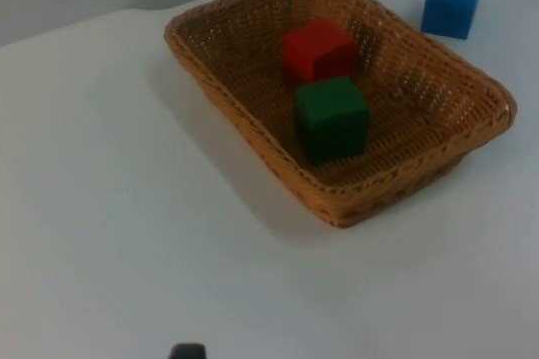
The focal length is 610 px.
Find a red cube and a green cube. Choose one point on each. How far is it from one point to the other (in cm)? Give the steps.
Red cube: pixel (320, 49), depth ≈ 55.7 cm
Green cube: pixel (333, 113), depth ≈ 49.8 cm
Difference across the image ≈ 6.8 cm
Depth difference = 55.7 − 49.8 = 5.9 cm
Distance = √(difference across the image² + depth difference²) = √(6.8² + 5.9²) = 9.0 cm
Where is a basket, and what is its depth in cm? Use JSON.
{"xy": [437, 108], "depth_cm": 54.6}
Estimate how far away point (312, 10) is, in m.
0.65
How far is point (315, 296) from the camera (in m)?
0.46
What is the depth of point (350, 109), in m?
0.50
